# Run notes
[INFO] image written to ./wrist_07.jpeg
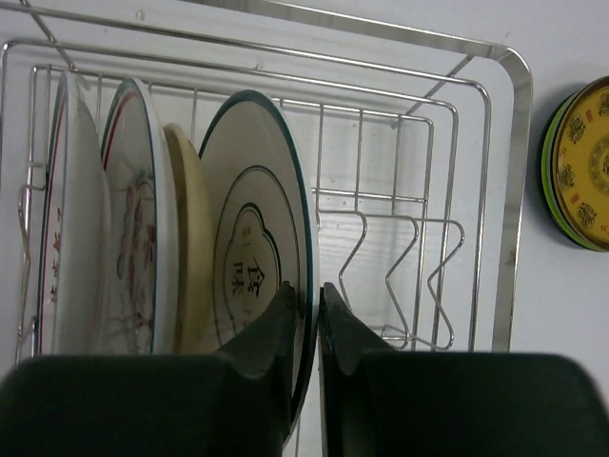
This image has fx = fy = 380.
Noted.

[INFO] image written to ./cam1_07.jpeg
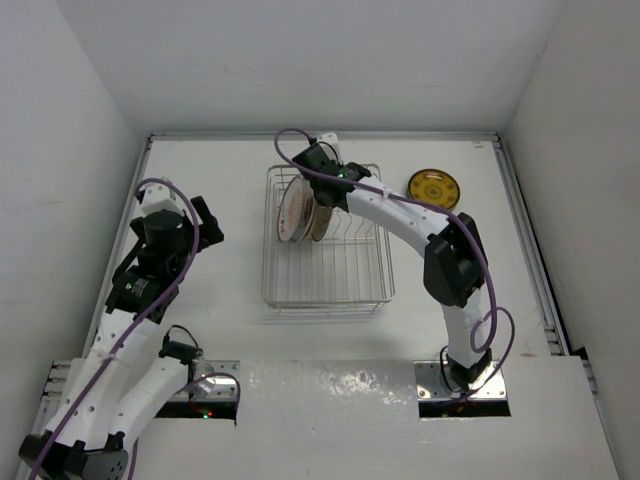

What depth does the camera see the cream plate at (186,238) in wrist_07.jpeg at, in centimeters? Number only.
14.6
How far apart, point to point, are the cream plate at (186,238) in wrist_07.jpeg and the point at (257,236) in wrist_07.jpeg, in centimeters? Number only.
3.6
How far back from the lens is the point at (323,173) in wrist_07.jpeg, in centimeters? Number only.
29.8
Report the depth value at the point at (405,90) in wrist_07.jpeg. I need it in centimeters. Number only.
30.9
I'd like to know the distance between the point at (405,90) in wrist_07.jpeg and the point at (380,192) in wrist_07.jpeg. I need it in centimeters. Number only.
8.8
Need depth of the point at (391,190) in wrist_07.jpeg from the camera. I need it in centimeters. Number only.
30.9
